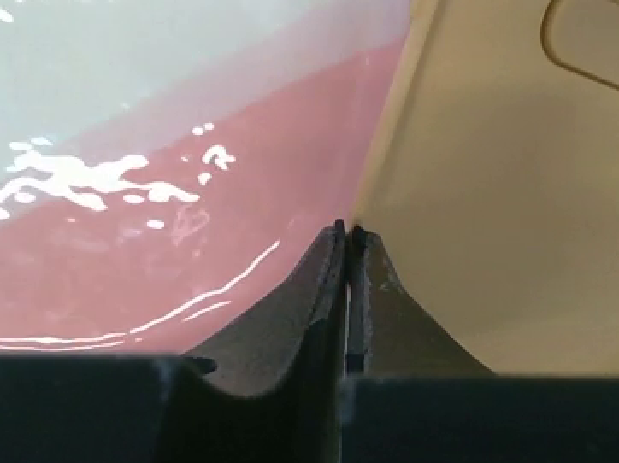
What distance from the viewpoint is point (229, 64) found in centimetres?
17.6

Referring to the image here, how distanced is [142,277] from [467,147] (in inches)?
3.91

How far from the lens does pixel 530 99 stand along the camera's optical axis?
16.8 centimetres

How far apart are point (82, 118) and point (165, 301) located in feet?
0.187

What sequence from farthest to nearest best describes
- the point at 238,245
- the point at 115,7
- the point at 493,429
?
the point at 238,245
the point at 115,7
the point at 493,429

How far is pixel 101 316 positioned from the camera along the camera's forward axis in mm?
205

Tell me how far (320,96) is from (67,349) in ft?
0.349

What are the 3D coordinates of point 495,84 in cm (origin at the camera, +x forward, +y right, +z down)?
(16.7, 4.8, -3.8)

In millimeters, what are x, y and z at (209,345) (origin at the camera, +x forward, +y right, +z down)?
(88, -12, 14)

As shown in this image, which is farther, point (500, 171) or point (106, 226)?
point (106, 226)

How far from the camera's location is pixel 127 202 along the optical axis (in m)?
0.191

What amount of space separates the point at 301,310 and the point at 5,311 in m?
0.138

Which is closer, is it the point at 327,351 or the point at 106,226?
the point at 327,351

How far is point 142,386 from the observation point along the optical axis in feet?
0.118

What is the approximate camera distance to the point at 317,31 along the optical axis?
17.1cm

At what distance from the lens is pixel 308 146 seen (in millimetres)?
182

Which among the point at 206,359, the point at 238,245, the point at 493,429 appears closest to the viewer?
the point at 493,429

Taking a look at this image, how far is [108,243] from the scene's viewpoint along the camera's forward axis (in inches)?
7.73

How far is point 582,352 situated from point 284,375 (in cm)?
14.5

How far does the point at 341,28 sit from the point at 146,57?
5.1cm

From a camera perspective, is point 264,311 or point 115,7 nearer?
point 264,311

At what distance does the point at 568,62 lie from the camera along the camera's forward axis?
0.166 m

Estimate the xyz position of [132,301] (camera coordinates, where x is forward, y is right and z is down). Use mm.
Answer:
(203, -51, 20)
